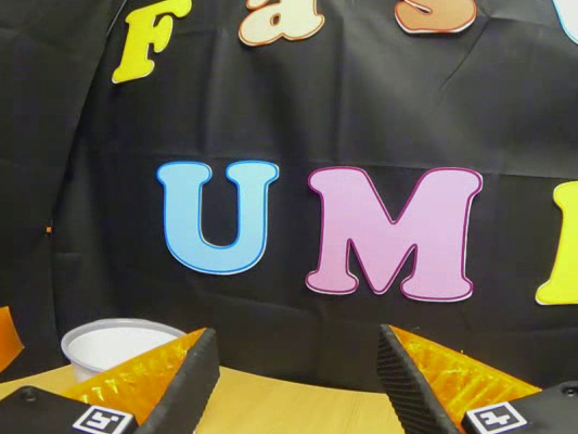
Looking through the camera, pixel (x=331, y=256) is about 574 millimetres away.
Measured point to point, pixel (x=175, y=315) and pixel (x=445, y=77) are 816 millimetres apart.
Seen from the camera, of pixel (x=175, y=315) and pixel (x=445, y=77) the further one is pixel (x=175, y=315).
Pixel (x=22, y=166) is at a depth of 610 millimetres.
